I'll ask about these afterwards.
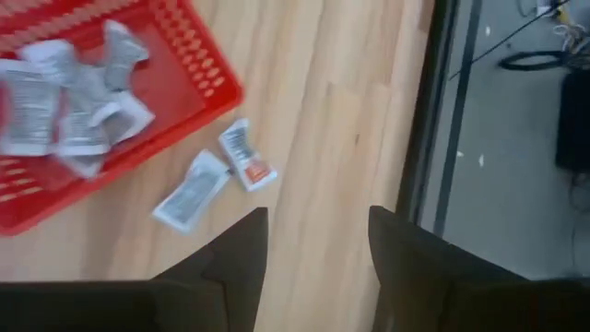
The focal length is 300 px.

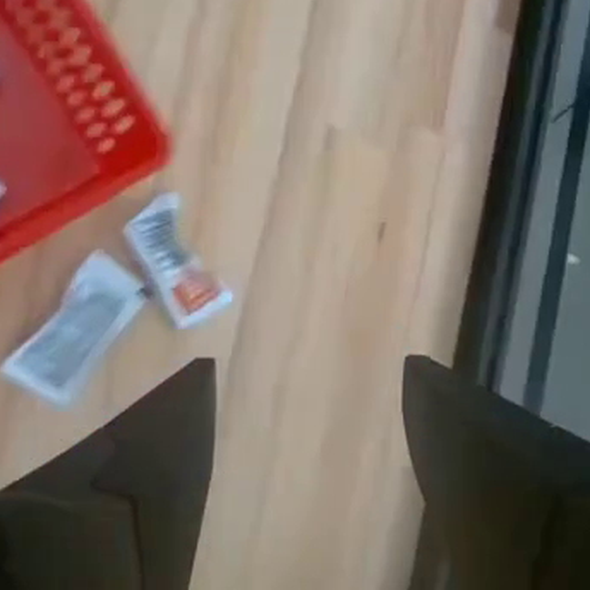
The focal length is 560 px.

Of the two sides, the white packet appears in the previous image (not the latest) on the left.
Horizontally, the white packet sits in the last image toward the left.
